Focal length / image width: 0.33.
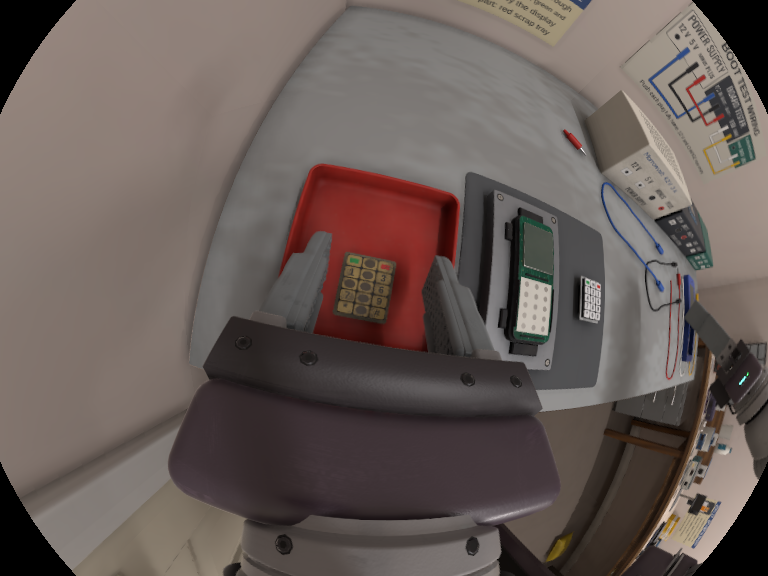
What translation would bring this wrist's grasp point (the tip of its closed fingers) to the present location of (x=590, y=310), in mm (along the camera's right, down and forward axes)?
(227, 39, 59)

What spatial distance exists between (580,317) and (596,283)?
49 mm

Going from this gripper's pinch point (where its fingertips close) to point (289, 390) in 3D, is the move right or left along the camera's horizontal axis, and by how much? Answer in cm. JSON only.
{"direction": "left", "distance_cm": 1.9}

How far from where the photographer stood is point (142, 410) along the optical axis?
106mm

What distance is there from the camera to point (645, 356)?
0.25 meters

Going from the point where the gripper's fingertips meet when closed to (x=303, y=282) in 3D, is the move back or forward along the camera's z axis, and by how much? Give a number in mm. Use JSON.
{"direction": "back", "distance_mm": 54}

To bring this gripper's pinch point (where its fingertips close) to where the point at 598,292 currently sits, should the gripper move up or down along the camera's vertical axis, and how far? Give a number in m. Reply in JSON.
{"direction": "down", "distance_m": 0.020}

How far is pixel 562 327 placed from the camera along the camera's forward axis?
217 mm

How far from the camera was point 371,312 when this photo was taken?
0.18 m

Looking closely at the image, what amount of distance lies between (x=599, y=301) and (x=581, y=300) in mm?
33

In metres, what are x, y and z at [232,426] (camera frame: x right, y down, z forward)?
(-0.030, 0.028, 0.039)

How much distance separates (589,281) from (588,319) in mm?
42

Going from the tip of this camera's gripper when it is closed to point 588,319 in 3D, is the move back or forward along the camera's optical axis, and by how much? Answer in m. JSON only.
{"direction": "forward", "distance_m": 0.061}

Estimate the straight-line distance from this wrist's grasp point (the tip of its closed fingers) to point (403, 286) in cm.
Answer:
4.6

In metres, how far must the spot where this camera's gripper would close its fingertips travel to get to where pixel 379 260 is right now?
0.04

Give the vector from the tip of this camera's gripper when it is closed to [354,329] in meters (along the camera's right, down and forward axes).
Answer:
(-0.019, 0.045, 0.030)

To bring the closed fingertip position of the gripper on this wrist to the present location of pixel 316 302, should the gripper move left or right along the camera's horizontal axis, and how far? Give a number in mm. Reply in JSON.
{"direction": "left", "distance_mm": 31}

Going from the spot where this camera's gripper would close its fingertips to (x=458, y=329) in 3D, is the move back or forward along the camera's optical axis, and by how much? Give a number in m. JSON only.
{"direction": "back", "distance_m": 0.055}

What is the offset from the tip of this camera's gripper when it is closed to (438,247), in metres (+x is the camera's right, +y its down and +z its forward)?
(0.047, -0.018, 0.049)

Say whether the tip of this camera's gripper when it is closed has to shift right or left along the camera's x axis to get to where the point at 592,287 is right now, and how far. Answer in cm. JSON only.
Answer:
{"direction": "right", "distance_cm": 23.4}
